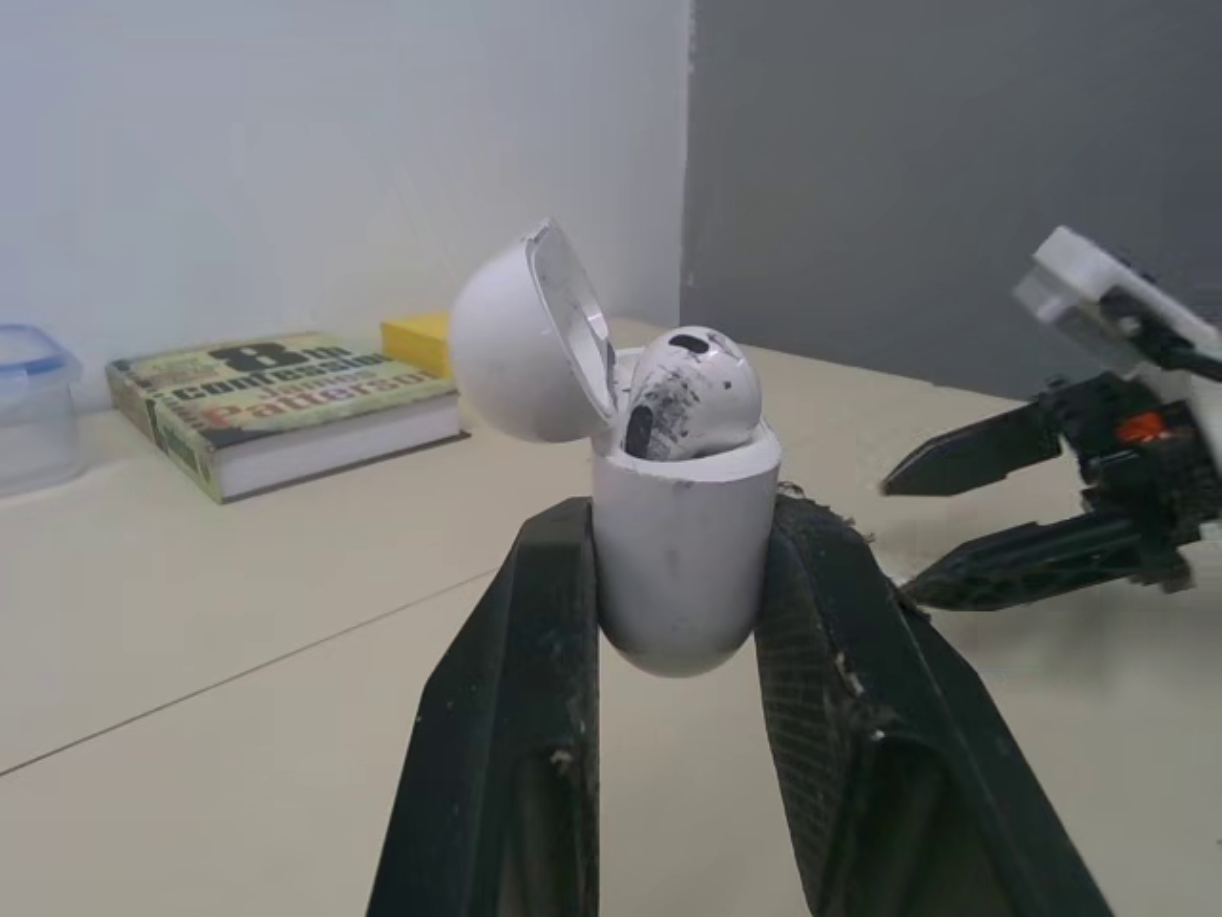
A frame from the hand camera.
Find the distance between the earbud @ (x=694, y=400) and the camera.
8cm
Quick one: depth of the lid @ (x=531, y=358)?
7cm
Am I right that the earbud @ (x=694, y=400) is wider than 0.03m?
No
